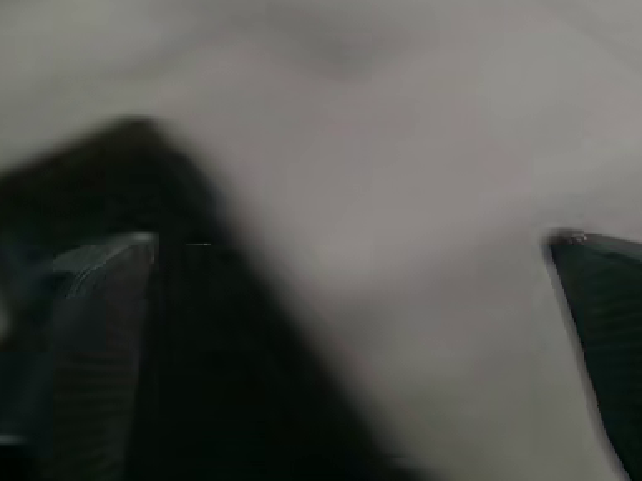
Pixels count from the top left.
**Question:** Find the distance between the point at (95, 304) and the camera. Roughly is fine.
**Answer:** 8cm.

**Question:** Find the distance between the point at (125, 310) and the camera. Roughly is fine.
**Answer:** 9cm.

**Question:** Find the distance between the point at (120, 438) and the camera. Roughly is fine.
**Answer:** 8cm.

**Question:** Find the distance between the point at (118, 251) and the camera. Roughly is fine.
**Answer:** 9cm.

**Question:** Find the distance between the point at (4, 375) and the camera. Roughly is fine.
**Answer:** 6cm.

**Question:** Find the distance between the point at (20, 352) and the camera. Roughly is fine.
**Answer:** 6cm.

